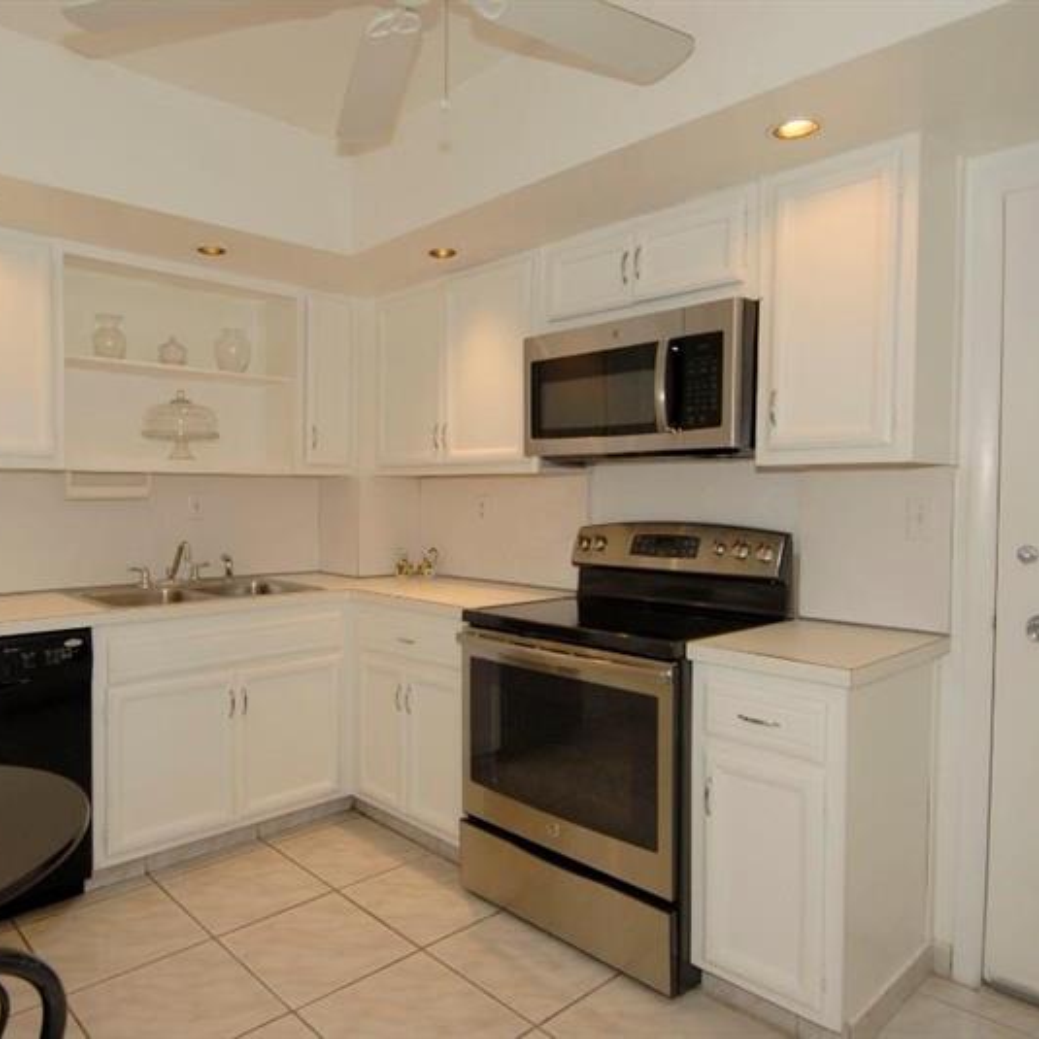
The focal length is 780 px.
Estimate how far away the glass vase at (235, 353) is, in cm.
318.6
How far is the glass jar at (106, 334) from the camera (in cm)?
290.9
